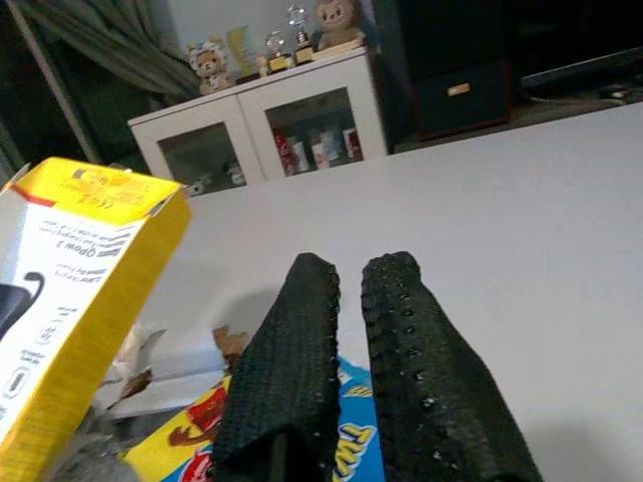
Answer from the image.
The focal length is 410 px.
Query: am i right that the spot at (350,30) is further from camera than the spot at (283,362)
Result: Yes
